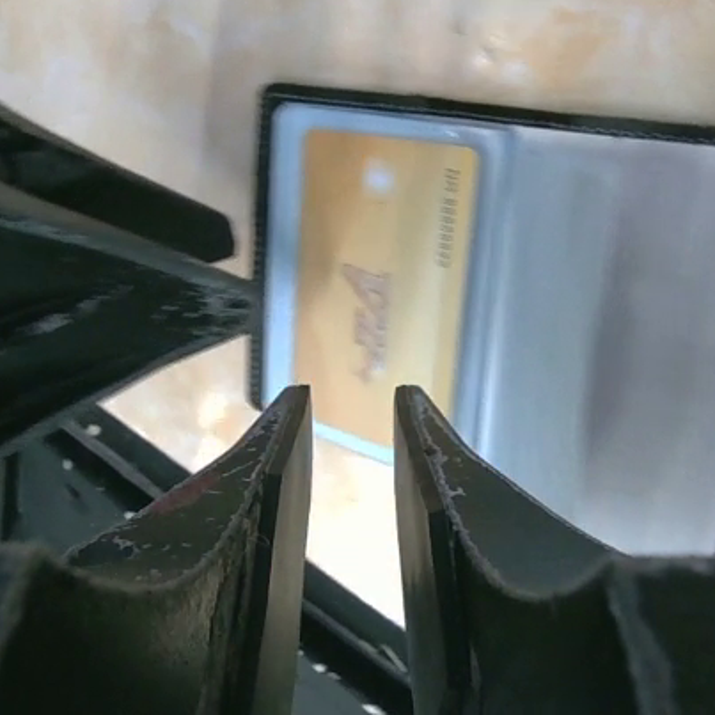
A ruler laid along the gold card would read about 8.7 cm.
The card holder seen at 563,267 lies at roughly 18.6 cm from the camera.
